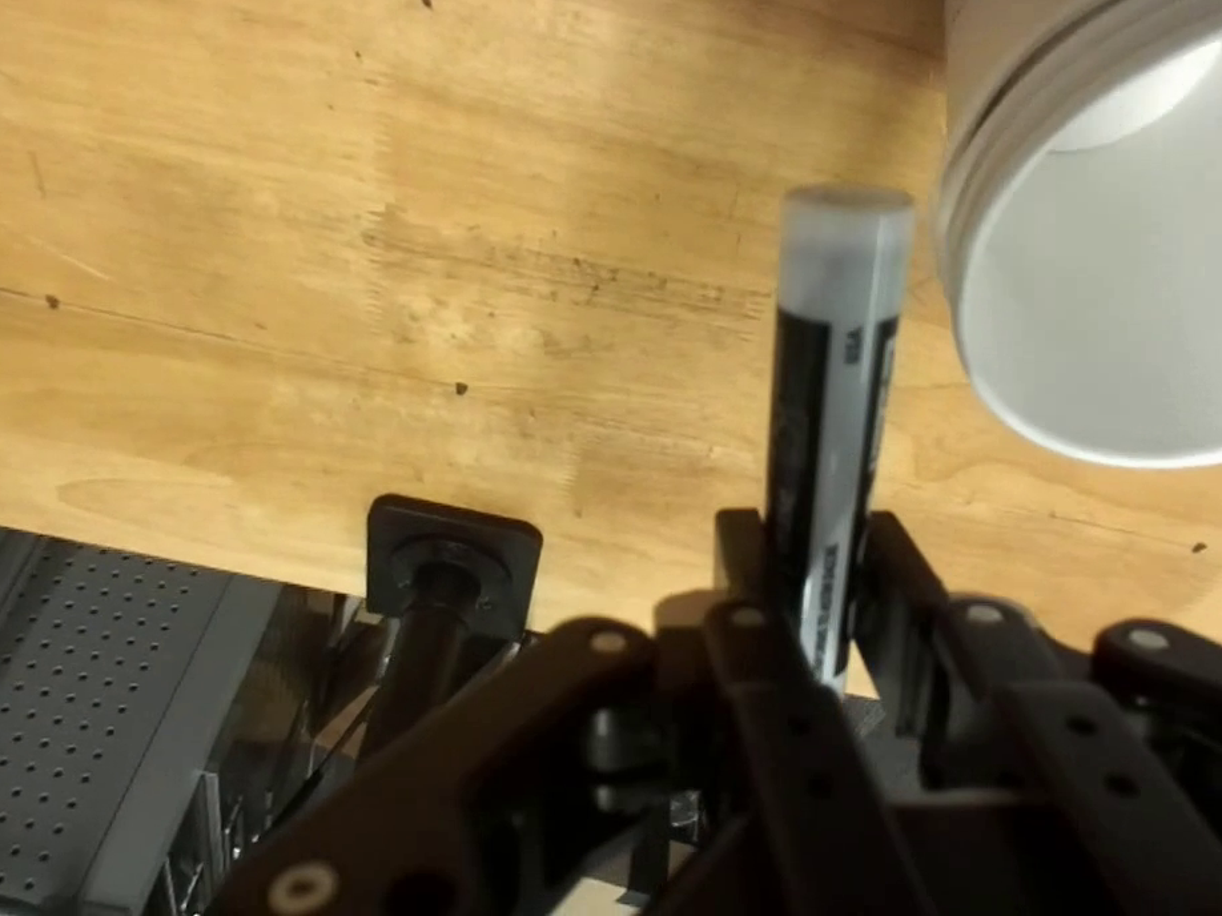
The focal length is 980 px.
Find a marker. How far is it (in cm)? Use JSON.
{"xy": [836, 398], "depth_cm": 13.5}
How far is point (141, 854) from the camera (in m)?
0.91
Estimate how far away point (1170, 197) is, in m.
0.21
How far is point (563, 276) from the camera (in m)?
0.33
